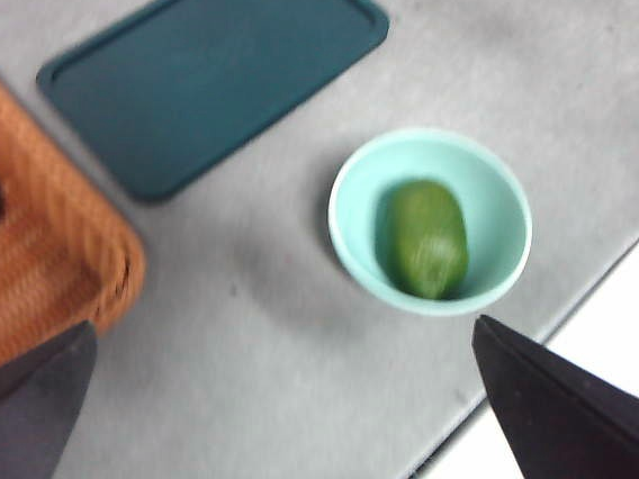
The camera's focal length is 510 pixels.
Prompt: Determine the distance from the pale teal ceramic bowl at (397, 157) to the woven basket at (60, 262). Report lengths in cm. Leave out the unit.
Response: 23.8

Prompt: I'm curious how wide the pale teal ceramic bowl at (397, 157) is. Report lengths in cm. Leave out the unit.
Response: 12.1

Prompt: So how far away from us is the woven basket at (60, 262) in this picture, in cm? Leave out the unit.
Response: 34.6

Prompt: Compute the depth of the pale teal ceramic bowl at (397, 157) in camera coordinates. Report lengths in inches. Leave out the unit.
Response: 13.5

